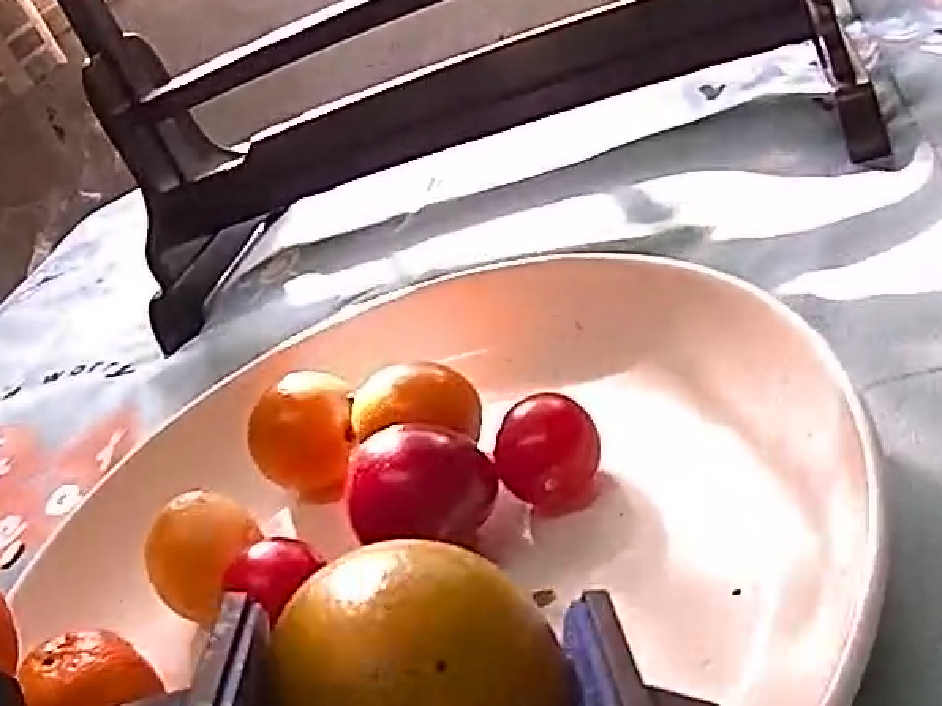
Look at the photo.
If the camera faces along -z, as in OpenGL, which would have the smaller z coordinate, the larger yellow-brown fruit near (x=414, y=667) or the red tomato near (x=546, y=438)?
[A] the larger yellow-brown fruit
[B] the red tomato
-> B
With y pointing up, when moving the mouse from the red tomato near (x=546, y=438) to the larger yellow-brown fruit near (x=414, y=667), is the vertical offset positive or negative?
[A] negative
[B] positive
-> A
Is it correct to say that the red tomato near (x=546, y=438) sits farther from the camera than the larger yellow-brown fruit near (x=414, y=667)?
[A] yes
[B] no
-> A
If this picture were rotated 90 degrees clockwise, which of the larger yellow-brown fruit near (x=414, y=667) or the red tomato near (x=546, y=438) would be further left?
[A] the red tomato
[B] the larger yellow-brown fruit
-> B
